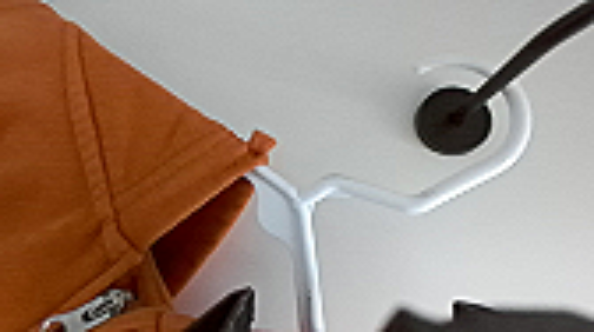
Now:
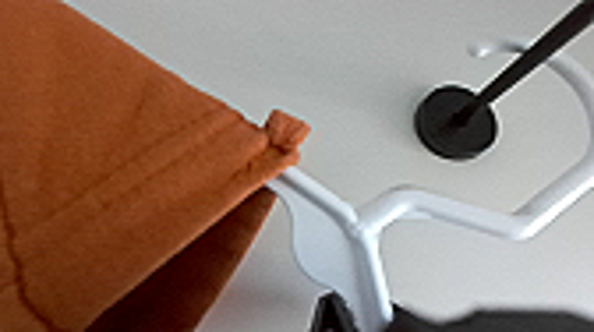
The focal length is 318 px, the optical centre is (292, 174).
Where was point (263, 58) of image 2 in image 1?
[287, 58]
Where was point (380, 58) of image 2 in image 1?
[392, 57]
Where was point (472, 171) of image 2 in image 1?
[463, 166]
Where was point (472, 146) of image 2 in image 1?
[465, 143]
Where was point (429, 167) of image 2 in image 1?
[423, 161]
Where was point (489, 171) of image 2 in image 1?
[481, 167]
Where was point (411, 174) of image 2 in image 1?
[405, 166]
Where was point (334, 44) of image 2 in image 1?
[350, 44]
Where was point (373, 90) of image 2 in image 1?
[381, 88]
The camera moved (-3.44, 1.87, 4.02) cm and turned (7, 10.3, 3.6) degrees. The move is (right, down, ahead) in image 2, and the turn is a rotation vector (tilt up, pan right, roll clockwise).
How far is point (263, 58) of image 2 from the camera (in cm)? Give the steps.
Match in image 1: (287, 58)
Lens distortion: small
Without the rotation = (287, 58) rotated by (-7, -10.3, -3.6) degrees = (224, 101)
Disparity in y = 101 - 58 = 43 px
Pixels from centre = 101 - 174 = -73 px
Depth = (focal length * move down - pixels from centre * move ahead) / disparity = (318 * 1.87 - (-73) * 4.02) / 43 = (594.66 - (-293.46)) / 43 = 888.12 / 43 = 20.7 cm
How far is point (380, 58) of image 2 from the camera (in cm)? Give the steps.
Match in image 1: (392, 57)
Lens distortion: small
Without the rotation = (392, 57) rotated by (-7, -10.3, -3.6) degrees = (324, 99)
Disparity in x = 324 - 380 = -56 px
Pixels from centre = 324 - 292 = 32 px
Depth = (focal length * move right - pixels from centre * move ahead) / disparity = (318 * (-3.44) - 32 * 4.02) / (-56) = (-1093.92 - 128.64) / (-56) = -1222.56 / (-56) = 21.8 cm
